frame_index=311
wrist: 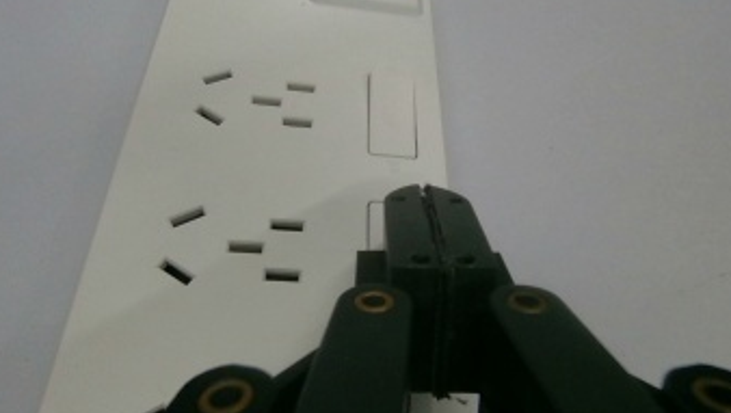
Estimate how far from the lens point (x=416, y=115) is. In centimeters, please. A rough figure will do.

14 centimeters.

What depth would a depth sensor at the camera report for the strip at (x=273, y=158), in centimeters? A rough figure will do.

12 centimeters.

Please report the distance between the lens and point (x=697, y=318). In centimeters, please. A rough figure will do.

14 centimeters.

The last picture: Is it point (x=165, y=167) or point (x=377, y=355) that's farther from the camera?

Point (x=165, y=167).

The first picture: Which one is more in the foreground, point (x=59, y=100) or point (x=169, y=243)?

Point (x=169, y=243).

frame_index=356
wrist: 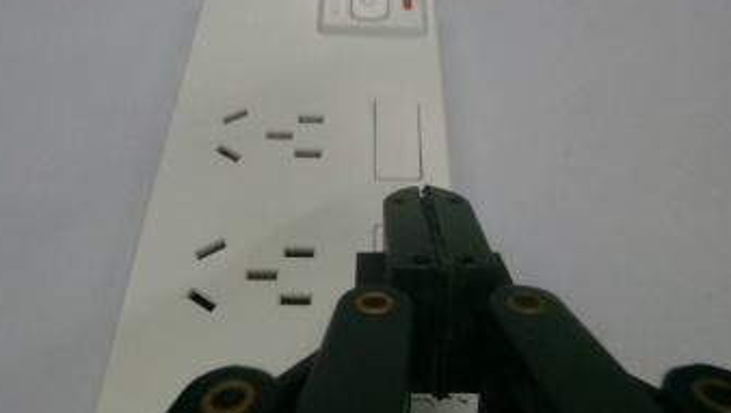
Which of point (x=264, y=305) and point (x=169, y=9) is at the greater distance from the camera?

Point (x=169, y=9).

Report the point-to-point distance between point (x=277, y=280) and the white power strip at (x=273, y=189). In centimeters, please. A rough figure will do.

3 centimeters.

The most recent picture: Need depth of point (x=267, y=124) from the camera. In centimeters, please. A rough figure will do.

14 centimeters.

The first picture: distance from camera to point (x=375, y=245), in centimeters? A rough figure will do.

11 centimeters.

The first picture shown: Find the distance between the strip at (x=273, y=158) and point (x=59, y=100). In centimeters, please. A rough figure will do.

8 centimeters.

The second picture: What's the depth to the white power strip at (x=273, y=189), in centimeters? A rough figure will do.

13 centimeters.

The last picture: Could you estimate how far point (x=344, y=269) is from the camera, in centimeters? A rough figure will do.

12 centimeters.

